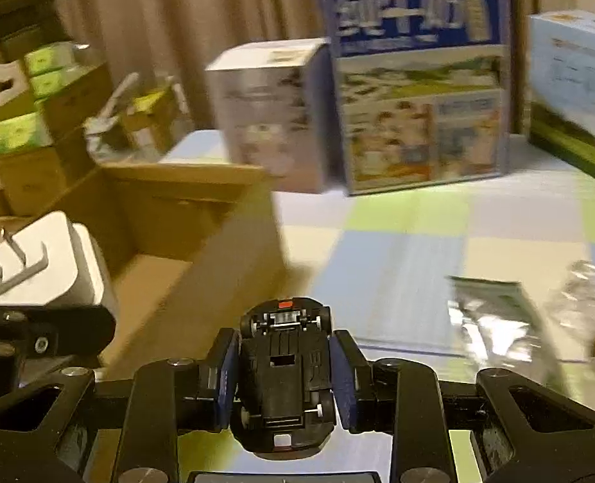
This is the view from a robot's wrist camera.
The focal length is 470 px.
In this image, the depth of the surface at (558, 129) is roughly 24.2 in.
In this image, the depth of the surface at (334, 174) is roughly 26.4 in.
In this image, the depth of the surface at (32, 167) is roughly 46.5 in.
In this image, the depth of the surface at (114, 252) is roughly 21.6 in.
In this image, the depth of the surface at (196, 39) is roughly 65.5 in.
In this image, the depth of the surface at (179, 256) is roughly 22.0 in.
